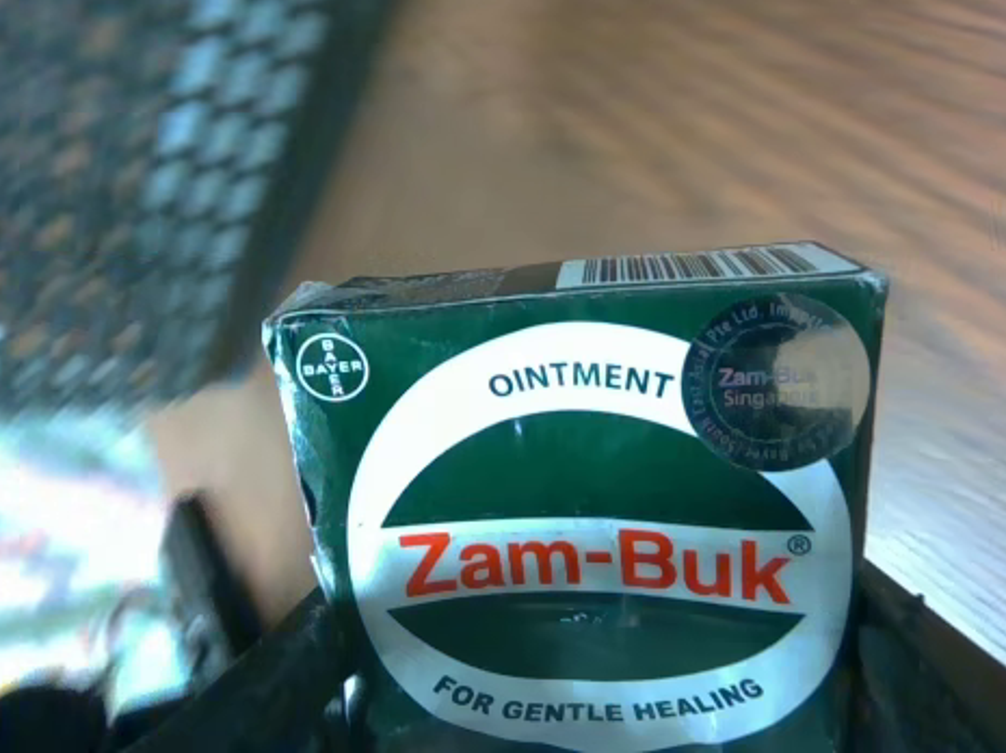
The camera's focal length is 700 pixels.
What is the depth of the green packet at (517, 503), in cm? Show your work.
True span ≈ 6.0 cm
Edge pixels: (307, 508), (865, 495)
Span in the image = √((865 - 307)² + (508 - 495)²) = 558 px
Distance = focal length · true span / span in the image = 700 · 6.0 / 558 = 7.5 cm
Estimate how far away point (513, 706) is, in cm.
7.8
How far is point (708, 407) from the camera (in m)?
0.070
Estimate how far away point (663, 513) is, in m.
0.073
